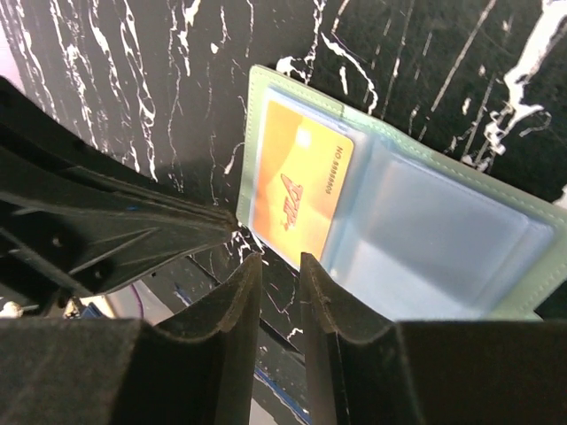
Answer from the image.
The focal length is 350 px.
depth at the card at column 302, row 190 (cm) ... 17.9
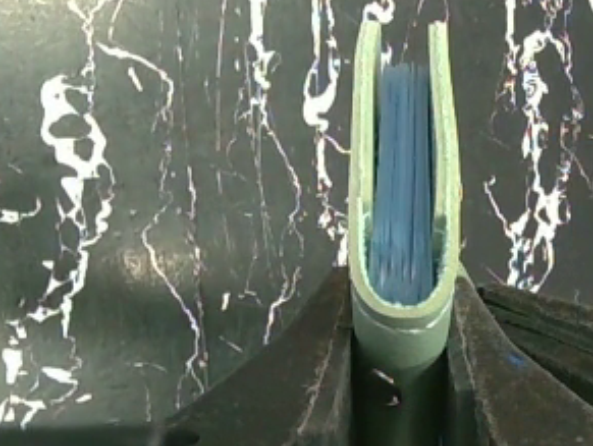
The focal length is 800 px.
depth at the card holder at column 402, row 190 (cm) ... 11.8
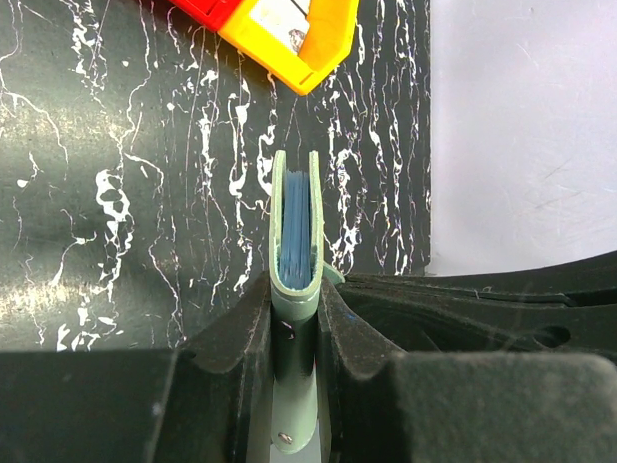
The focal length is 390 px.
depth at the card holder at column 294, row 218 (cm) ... 12.1
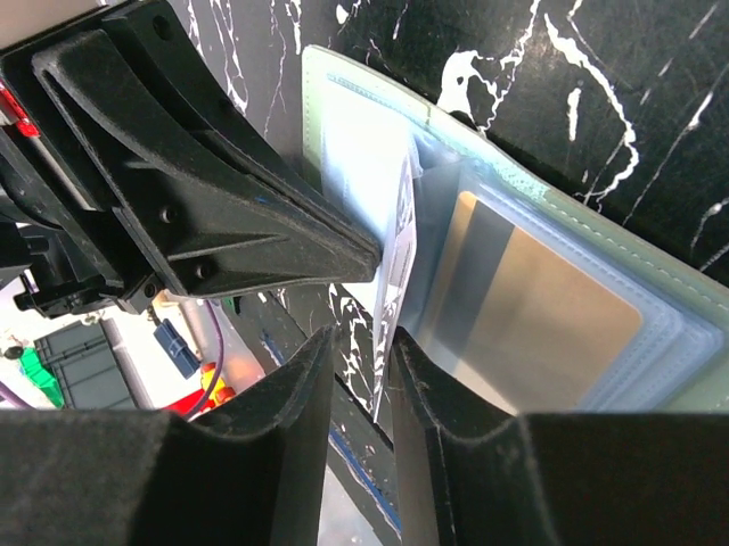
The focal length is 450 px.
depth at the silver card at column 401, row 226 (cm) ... 14.1
